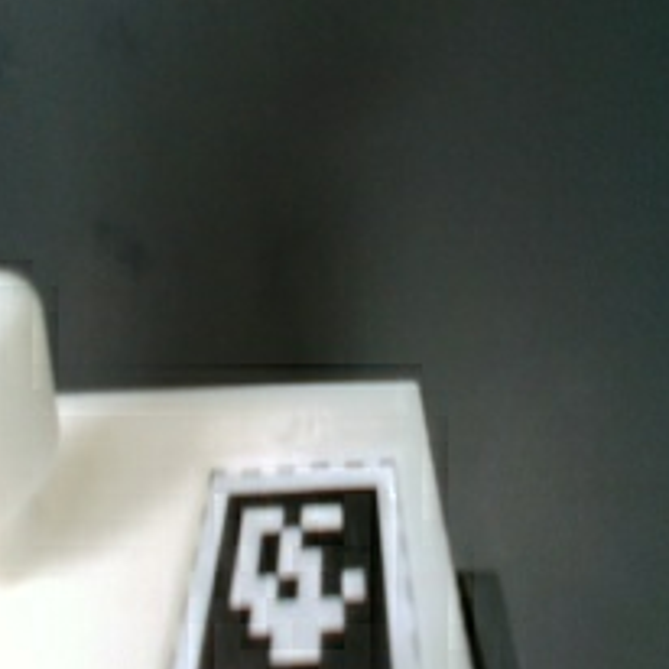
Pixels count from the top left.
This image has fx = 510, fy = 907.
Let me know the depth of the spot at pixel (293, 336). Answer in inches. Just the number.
6
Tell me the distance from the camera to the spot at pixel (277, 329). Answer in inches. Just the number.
6
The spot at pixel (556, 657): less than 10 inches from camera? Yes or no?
Yes
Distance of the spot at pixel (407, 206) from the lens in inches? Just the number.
5
